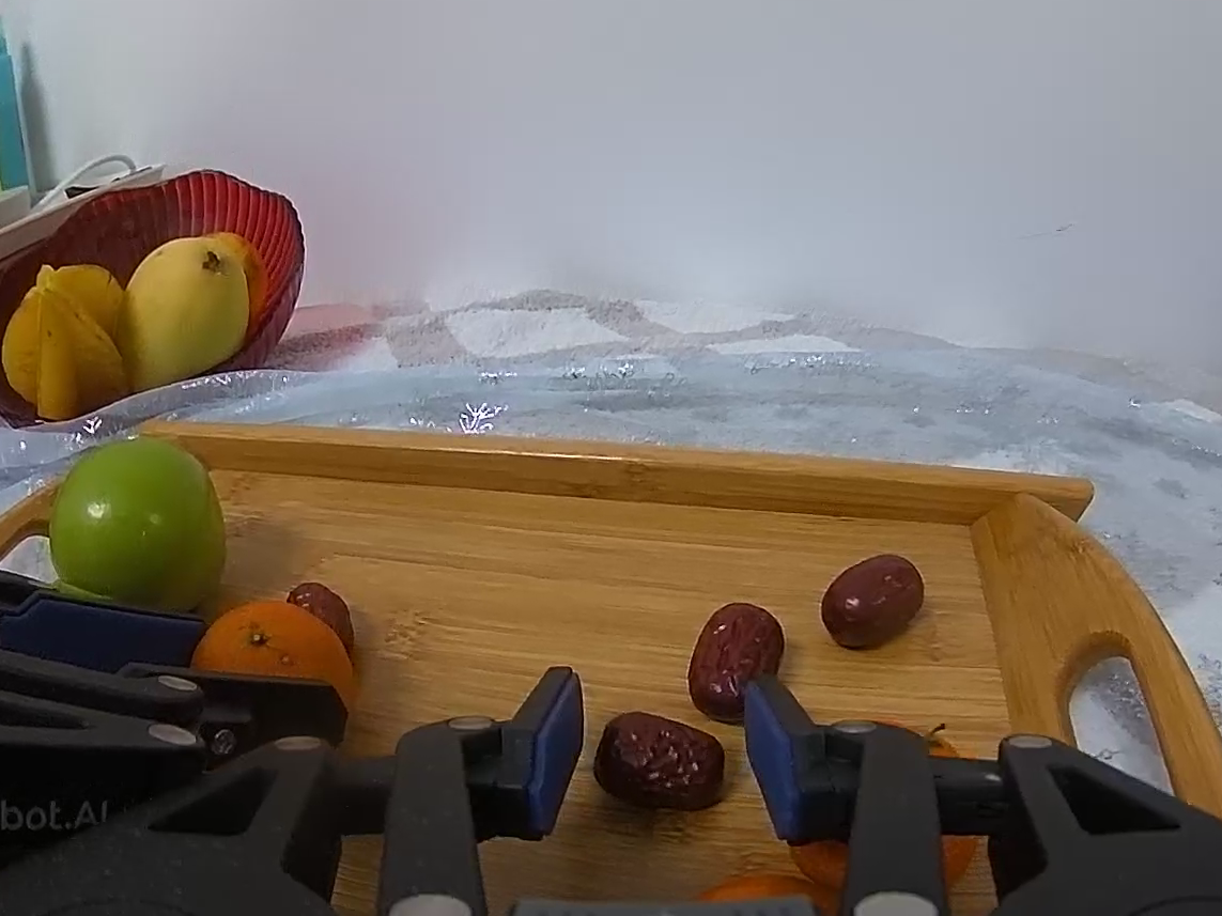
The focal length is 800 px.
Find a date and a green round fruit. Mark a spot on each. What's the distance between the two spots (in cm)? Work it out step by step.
Date: at (738, 645), depth: about 19.0 cm
Green round fruit: at (138, 519), depth: about 19.2 cm
Gap across the image: about 17.1 cm
Depth gap = 19.2 - 19.0 = 0.2 cm
Straight-line distance = sqrt(gap across the image^2 + depth gap^2) = sqrt(17.1^2 + 0.2^2) = 17.1 cm
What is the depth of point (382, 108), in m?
0.51
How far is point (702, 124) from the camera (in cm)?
48.9
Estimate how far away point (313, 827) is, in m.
0.07
